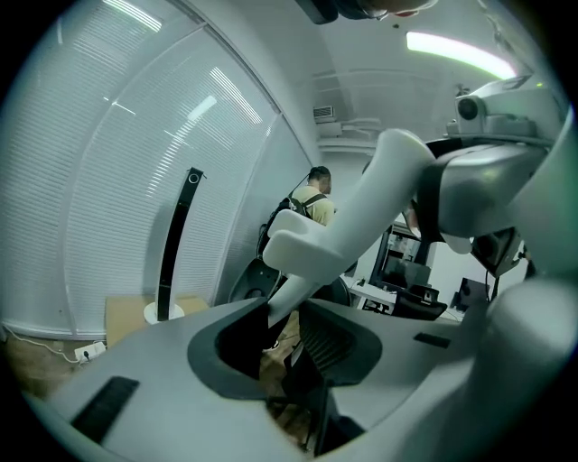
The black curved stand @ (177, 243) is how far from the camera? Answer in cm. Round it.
About 57 centimeters
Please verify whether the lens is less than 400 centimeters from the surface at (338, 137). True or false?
True
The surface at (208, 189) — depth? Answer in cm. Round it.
About 91 centimeters
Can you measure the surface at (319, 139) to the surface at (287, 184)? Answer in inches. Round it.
About 50 inches
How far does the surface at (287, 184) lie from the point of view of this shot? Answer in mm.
About 1752 millimeters
